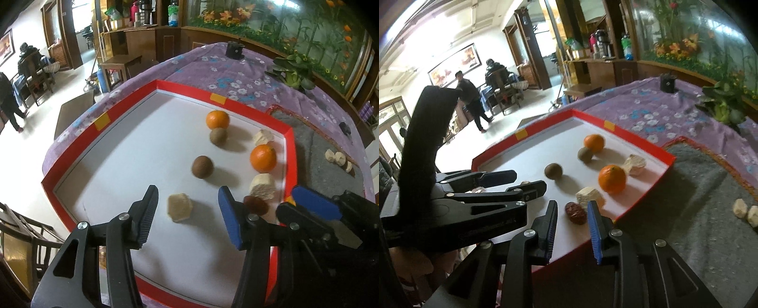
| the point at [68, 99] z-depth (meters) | 1.444 |
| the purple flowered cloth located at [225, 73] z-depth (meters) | 0.342 |
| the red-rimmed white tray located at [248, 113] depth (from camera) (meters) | 0.216 |
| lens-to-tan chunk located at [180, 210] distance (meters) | 0.120 |
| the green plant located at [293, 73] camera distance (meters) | 0.314 |
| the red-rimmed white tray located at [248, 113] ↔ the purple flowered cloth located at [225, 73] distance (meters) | 0.197 |
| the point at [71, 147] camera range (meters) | 0.143 |
